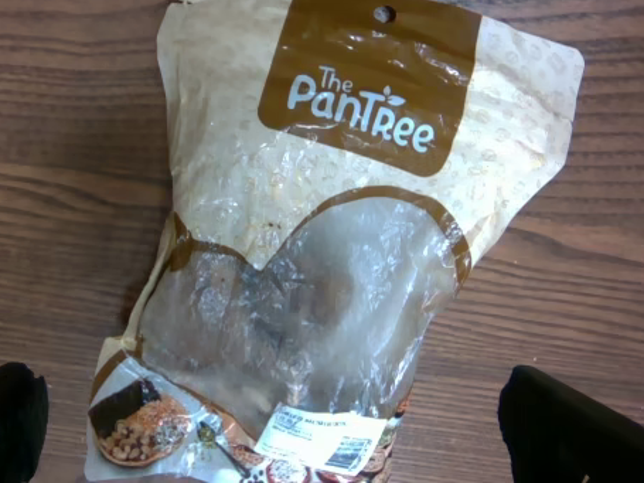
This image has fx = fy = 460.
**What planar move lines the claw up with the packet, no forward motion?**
It needs 0.040 m to the right and 0.039 m up.

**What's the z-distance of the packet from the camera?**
Close to 0.160 m.

